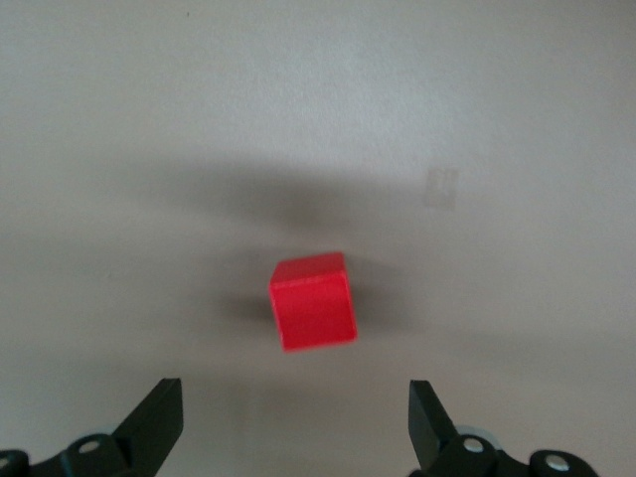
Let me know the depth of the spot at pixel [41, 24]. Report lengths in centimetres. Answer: 24.3 centimetres.
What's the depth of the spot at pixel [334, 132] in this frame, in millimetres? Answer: 259 millimetres.
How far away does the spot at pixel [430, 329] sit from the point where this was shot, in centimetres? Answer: 29.4 centimetres.
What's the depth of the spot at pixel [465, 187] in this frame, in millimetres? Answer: 268 millimetres.
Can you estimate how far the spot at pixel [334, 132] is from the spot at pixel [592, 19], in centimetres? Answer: 17.8 centimetres.
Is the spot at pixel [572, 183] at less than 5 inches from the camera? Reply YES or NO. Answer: NO.
